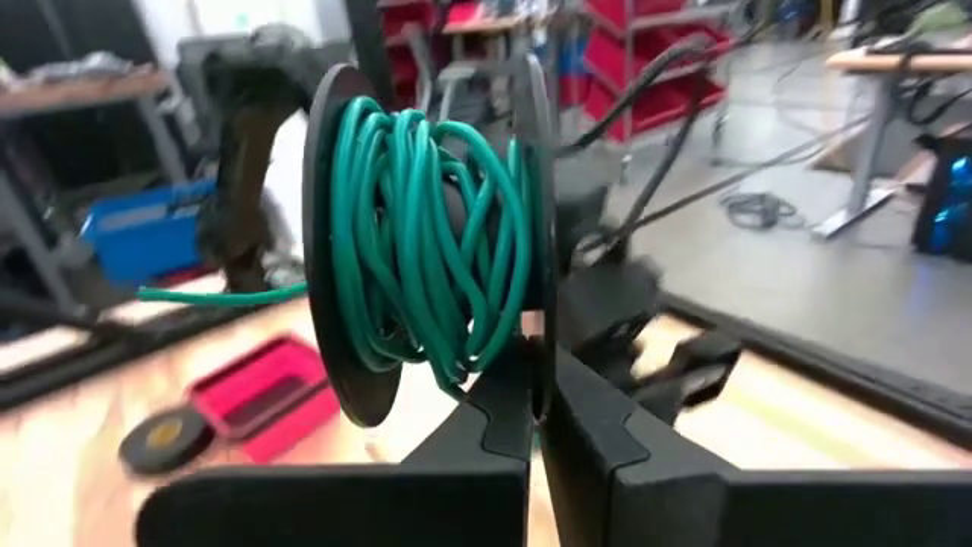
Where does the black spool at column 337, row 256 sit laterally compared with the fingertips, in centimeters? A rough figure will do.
left 4
